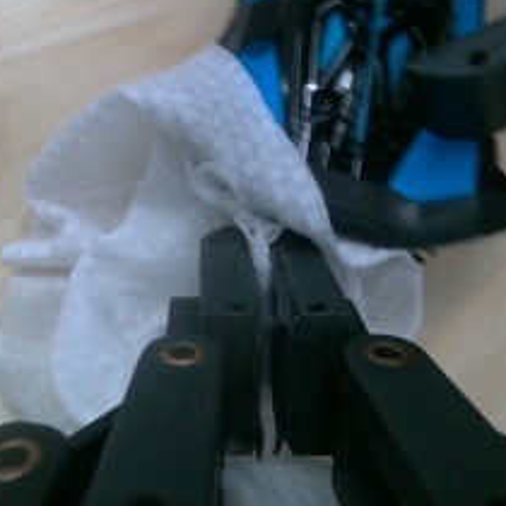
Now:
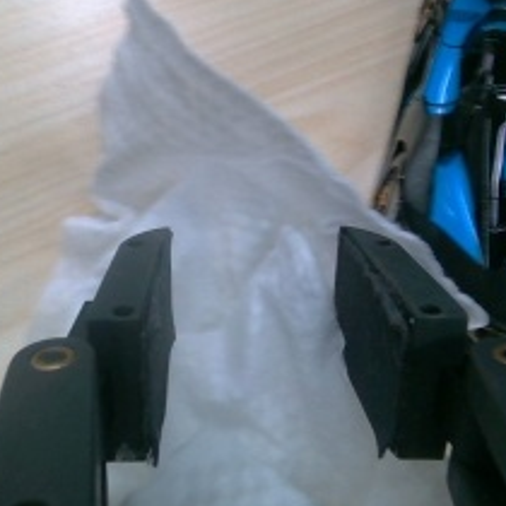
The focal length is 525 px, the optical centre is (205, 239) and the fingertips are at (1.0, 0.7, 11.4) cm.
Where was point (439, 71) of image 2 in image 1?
out of view
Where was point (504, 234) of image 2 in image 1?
[316, 127]
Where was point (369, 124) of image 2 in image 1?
[203, 29]
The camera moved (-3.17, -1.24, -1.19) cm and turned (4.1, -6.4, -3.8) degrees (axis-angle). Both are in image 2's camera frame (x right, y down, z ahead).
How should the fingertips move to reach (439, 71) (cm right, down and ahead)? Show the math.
In image 1: out of view, so can't triangulate
Depth ≈ 14.5 cm
Right of the camera = (x - centre x) * depth / focal length = (439 - 205) * 14.5 / 525 = 6.5 cm
Down from the camera = (y - centre y) * depth / focal length = (71 - 239) * 14.5 / 525 = -4.6 cm
From the fingertips = (right, down, depth) - fingertips = (6.5, -4.6, 14.5) - (1.0, 0.7, 11.4) = (5.5, -5.3, 3.1) cm
Is that point where the fingertips would close? no
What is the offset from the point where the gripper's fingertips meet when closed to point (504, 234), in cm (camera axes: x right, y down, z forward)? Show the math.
In image 1: (316, 127)
Lens distortion: small
Without the rotation = (316, 127) rotated by (-4.1, 6.4, 3.8) degrees = (383, 173)
Disparity in x = 383 - 504 = -121 px
Pixels from centre = 383 - 205 = 178 px
Depth = (focal length * move right - pixels from centre * move ahead) / disparity = (525 * (-3.17) - 178 * (-1.19)) / (-121) = (-1664.25 - (-211.82)) / (-121) = -1452.43 / (-121) = 12.0 cm
Right of the camera = (x - centre x) * depth / focal length = (504 - 205) * 12.0 / 525 = 6.8 cm
Down from the camera = (y - centre y) * depth / focal length = (234 - 239) * 12.0 / 525 = -0.1 cm
From the fingertips = (right, down, depth) - fingertips = (6.8, -0.1, 12.0) - (1.0, 0.7, 11.4) = (5.8, -0.8, 0.6) cm
Is that point where the fingertips would close? no
